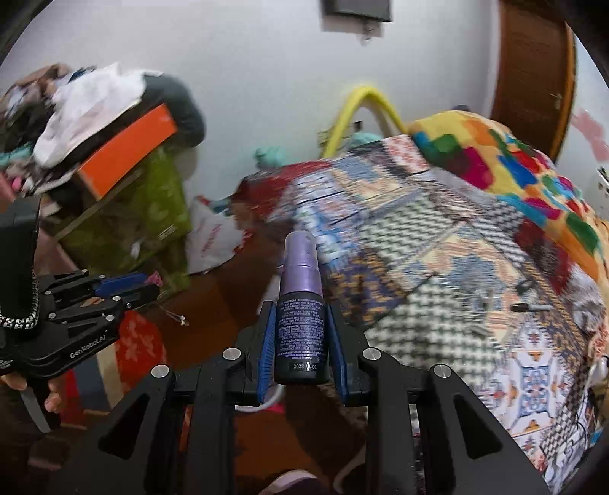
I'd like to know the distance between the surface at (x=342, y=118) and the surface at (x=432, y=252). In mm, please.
1019 millimeters

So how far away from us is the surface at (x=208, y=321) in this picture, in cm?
84.0 centimeters

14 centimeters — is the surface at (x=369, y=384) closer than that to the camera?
yes

